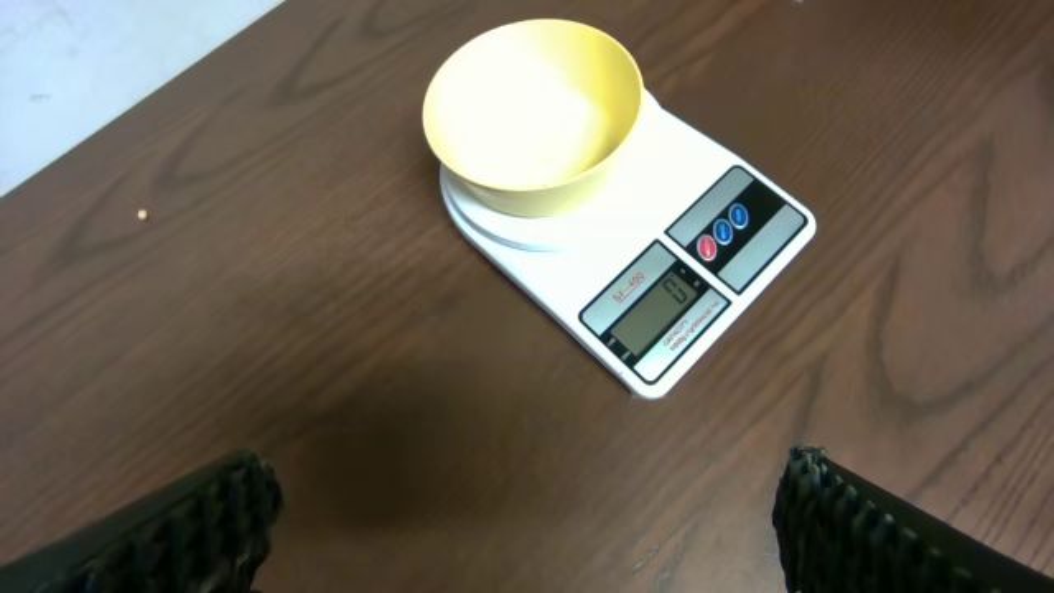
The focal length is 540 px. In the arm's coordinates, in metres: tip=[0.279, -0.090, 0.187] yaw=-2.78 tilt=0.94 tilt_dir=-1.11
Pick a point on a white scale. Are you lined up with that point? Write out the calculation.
White scale: at (646, 269)
Spot straight below the gripper: (580, 543)
Gap right in the image: about 0.042 m
Gap up in the image: about 0.140 m
Image right, in the arm's axes = (cos(yaw), sin(yaw)) = (cos(-2.78), sin(-2.78)) = (-0.935, -0.354)
Image up, in the arm's axes = (-sin(yaw), cos(yaw)) = (0.354, -0.935)
Move = gap right * image right + gap up * image up = 0.042 * (-0.935, -0.354) + 0.140 * (0.354, -0.935) = (0.010, -0.146) m
Goal = tip + move = (0.279, -0.090) + (0.010, -0.146) = (0.289, -0.236) m
Distance to move = sqrt(0.010^2 + (-0.146)^2) = 0.146 m
Lined up (within 0.02 m)? 0.146 >= 0.02, so no
